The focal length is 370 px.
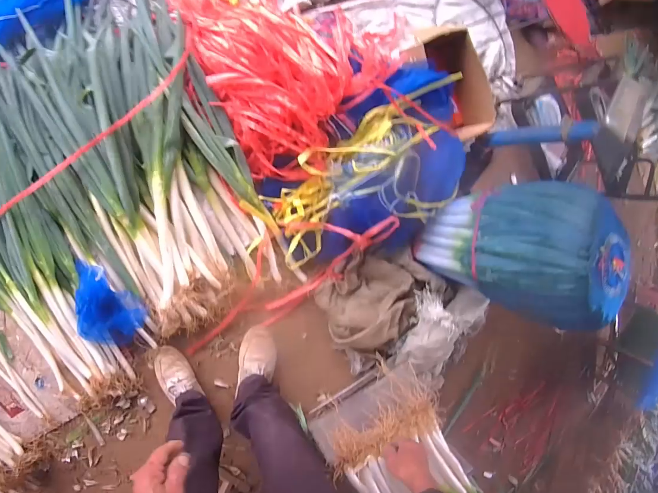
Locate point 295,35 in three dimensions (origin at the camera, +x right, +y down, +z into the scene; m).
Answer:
(-0.060, -0.491, 0.749)

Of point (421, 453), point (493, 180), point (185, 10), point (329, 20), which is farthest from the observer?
point (493, 180)

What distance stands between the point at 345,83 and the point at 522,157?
0.695 metres

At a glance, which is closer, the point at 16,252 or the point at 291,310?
the point at 16,252

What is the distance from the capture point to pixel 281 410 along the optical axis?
760 millimetres

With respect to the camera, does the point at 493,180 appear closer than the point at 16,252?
No

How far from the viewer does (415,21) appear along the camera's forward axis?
101.0cm

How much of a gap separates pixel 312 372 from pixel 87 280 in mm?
683

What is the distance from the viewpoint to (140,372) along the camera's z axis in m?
0.849

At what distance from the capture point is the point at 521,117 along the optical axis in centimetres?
106.0

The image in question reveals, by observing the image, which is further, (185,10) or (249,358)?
(249,358)

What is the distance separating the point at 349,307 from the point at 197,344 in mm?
425

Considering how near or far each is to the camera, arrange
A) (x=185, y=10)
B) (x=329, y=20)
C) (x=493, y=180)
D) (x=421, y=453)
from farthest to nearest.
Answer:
(x=493, y=180)
(x=329, y=20)
(x=185, y=10)
(x=421, y=453)

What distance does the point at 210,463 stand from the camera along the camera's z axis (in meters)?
0.646

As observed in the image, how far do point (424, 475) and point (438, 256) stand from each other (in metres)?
0.548

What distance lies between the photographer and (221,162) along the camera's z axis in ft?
2.551

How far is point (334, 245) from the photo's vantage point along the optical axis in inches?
38.17

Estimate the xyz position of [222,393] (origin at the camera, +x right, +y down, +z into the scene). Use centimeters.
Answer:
(-29.4, 42.1, 95.5)

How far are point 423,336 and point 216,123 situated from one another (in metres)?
0.784

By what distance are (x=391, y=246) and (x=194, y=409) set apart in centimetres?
66.9

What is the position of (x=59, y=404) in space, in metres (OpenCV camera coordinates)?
(-0.737, 0.450, 0.749)

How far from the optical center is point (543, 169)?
1131mm

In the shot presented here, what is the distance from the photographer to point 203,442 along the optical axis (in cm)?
66.2
